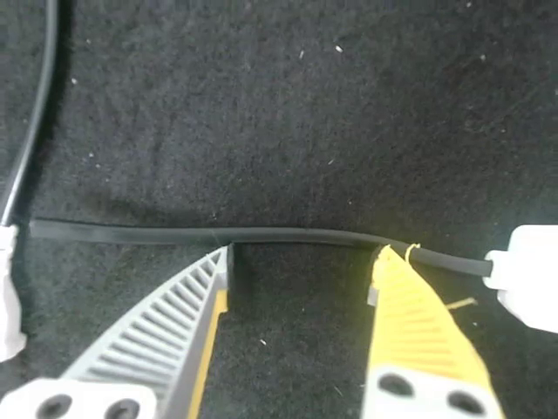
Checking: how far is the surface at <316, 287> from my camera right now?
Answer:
approximately 12.6 cm
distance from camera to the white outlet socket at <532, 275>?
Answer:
approximately 11.2 cm
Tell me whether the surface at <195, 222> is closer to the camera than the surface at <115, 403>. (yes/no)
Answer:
no
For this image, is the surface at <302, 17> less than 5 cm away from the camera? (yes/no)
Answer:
no
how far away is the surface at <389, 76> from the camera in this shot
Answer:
approximately 11.4 cm
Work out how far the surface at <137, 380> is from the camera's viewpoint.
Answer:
approximately 7.0 cm
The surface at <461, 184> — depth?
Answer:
approximately 12.2 cm
